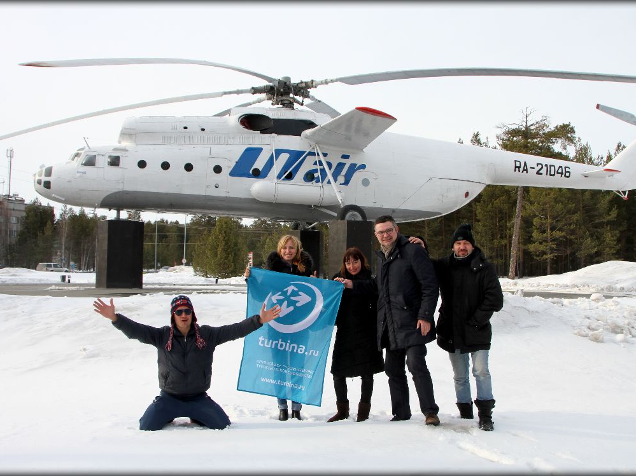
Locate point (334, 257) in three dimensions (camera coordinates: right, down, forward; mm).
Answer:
(355, 408, 10638)

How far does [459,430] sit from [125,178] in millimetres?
8911

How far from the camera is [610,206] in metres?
39.4

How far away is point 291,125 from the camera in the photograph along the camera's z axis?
445 inches

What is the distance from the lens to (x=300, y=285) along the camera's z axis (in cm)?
460

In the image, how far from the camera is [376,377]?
19.9ft

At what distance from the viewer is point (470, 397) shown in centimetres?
431

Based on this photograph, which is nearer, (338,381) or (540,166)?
(338,381)

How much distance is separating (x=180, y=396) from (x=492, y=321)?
6.01 m

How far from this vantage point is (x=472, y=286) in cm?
427

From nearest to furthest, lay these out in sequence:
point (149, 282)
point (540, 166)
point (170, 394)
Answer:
point (170, 394), point (540, 166), point (149, 282)

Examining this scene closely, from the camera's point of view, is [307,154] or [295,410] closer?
[295,410]

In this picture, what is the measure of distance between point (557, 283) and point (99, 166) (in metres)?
22.8

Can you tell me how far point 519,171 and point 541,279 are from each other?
16.6 m

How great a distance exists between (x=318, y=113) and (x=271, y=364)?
26.7 feet

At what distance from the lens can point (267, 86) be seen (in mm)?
10837

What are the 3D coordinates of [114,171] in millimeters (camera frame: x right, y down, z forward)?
(-4272, -1407, 10481)

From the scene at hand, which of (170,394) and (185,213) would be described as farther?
(185,213)

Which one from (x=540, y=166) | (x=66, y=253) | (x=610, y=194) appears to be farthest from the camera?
(x=66, y=253)

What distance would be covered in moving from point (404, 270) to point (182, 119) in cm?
819

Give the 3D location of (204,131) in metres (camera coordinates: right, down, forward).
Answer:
(-2.49, -2.34, 10.89)

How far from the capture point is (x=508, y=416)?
4.42 m

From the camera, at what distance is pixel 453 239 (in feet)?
14.4
